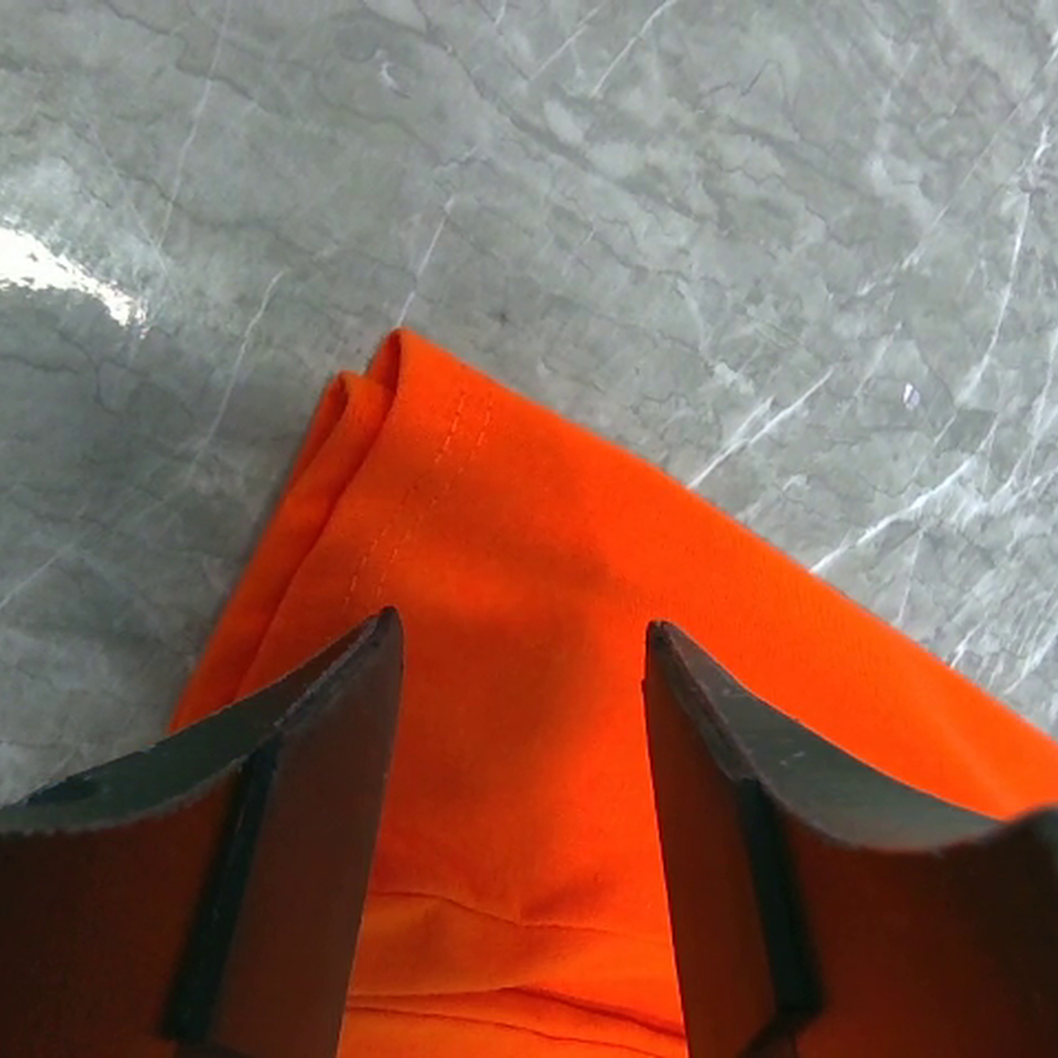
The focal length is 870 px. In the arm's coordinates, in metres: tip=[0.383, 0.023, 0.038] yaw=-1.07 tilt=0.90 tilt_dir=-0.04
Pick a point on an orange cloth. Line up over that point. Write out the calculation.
Orange cloth: pixel (525, 545)
Going straight down, the gripper lands at: (459, 609)
Gap right in the image ≈ 0.013 m
Gap up in the image ≈ 0.012 m
Image right, in the arm's axes = (cos(yaw), sin(yaw)) = (cos(-1.07), sin(-1.07)) = (0.480, -0.877)
Image up, in the arm's axes = (-sin(yaw), cos(yaw)) = (0.877, 0.480)
Move = gap right × image right + gap up × image up = 0.013 × (0.480, -0.877) + 0.012 × (0.877, 0.480) = (0.017, -0.006) m
Target = tip + move = (0.383, 0.023) + (0.017, -0.006) = (0.400, 0.017) m
Distance to move = √(0.017² + (-0.006)²) = 0.018 m
Already lined up (within 0.02 m)? 0.018 < 0.02, so yes
